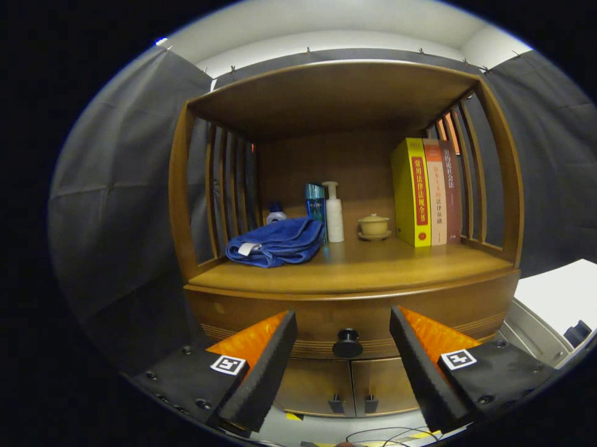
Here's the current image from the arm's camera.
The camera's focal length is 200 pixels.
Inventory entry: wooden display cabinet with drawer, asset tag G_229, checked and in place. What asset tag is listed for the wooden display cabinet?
The listed asset tag is G_229.

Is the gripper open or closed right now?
The gripper is open, with a wide gap between its two fingers.

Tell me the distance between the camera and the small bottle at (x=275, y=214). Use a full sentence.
The distance from the camera to the small bottle at (x=275, y=214) is 0.674 meters.

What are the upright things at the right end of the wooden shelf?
Three thick books

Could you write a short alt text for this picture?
A gripper in front of a wooden cabinet whose shelf holds a blue cloth, bottles, a small lidded cup and thick books.

